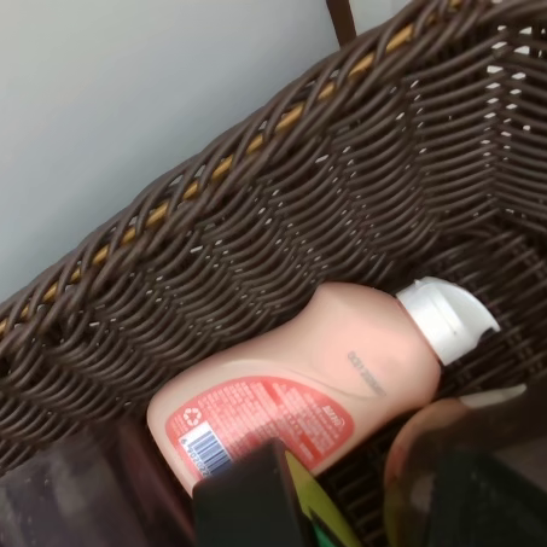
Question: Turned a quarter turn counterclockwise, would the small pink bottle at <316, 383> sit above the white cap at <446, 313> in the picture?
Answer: No.

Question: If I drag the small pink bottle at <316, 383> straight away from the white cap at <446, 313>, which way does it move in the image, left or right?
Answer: Left.

